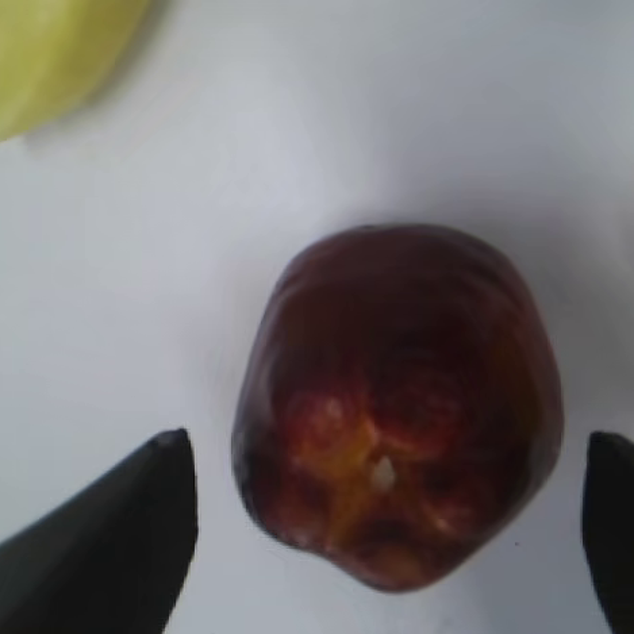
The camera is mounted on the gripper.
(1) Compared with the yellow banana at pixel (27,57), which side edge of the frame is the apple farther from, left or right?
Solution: left
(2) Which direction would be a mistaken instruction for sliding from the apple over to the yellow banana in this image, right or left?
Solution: right
